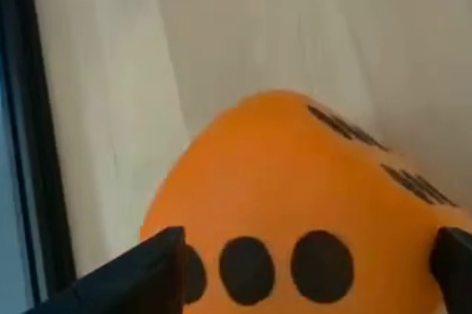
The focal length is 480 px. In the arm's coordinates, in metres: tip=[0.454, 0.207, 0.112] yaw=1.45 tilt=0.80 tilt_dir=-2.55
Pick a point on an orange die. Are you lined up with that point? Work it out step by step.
Orange die: pixel (297, 280)
Going straight down, the gripper lands at: (317, 249)
Offset right in the image ≈ -0.006 m
Offset up in the image ≈ -0.007 m
Image right, in the arm's axes = (cos(yaw), sin(yaw)) = (cos(1.45), sin(1.45)) = (0.121, 0.993)
Image up, in the arm's axes = (-sin(yaw), cos(yaw)) = (-0.993, 0.121)
Move = offset right × image right + offset up × image up = -0.006 × (0.121, 0.993) + (-0.007) × (-0.993, 0.121) = (0.006, -0.007) m
Target = tip + move = (0.454, 0.207) + (0.006, -0.007) = (0.460, 0.200) m
Length of the move = √(0.006² + (-0.007)²) = 0.009 m
Lined up (within 0.02 m)? 0.009 < 0.02, so yes
